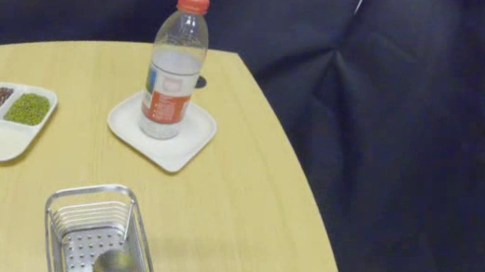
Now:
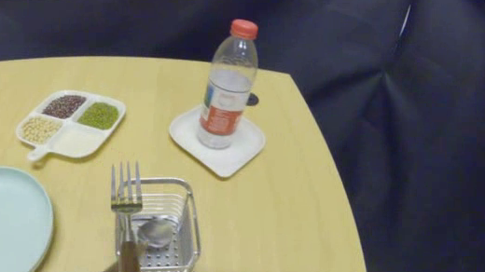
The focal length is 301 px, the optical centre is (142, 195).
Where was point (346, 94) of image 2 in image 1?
[295, 73]
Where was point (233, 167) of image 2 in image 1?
[182, 159]
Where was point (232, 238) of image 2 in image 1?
[188, 242]
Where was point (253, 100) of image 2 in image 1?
[201, 82]
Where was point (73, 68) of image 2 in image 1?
[0, 57]
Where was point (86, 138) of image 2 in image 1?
[13, 136]
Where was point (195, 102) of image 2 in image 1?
[136, 87]
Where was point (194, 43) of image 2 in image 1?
[134, 23]
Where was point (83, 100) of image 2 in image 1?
[10, 92]
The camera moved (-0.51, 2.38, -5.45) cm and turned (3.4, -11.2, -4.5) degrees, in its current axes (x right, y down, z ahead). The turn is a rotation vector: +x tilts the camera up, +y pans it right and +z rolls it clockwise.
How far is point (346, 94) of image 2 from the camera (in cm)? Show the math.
Same point in image 1: (295, 73)
Lens distortion: too large to triangulate
Depth by eye ≈ 69.5 cm
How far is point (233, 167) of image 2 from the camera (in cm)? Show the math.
Same point in image 1: (182, 159)
Lens distortion: too large to triangulate
Depth by eye ≈ 42.3 cm
